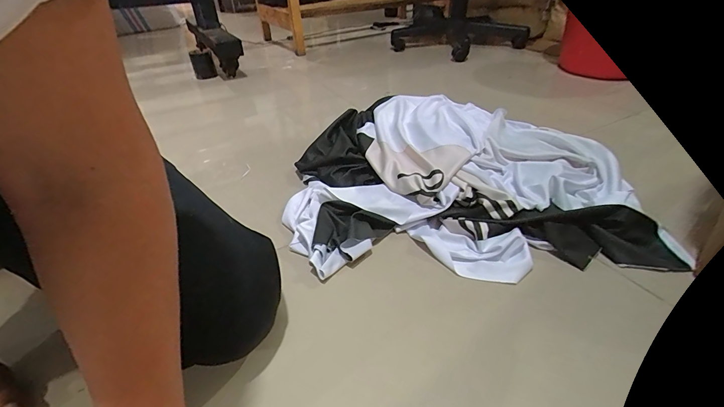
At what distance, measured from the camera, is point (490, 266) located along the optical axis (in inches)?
19.83

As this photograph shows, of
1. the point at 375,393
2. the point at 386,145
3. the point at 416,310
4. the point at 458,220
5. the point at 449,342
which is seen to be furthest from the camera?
the point at 386,145

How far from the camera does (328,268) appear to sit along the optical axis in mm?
492

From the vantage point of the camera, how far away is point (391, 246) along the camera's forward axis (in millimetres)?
563

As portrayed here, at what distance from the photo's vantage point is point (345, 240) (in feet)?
1.713

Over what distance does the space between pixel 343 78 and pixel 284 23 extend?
53.6 centimetres

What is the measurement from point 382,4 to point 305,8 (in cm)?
86.7

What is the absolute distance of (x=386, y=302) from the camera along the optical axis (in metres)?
0.482

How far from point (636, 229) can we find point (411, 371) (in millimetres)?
385

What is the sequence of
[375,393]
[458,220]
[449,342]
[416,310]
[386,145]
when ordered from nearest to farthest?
[375,393], [449,342], [416,310], [458,220], [386,145]

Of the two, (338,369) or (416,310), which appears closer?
(338,369)

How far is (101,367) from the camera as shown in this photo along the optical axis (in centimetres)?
23.7

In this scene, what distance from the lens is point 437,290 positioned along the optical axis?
48.6 centimetres

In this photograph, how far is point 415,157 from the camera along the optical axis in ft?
2.048

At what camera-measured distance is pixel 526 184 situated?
1.886 feet

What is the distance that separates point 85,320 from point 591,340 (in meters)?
0.494

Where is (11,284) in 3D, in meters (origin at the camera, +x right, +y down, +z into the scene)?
(-0.546, 0.126, 0.540)

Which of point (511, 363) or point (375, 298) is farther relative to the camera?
point (375, 298)

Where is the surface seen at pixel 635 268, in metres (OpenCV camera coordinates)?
(0.393, 0.093, 0.498)

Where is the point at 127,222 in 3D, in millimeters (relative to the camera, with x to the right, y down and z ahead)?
(-140, 11, 207)

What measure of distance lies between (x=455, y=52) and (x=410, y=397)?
1.446 meters

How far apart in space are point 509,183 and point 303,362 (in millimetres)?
431

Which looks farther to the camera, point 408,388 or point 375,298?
point 375,298
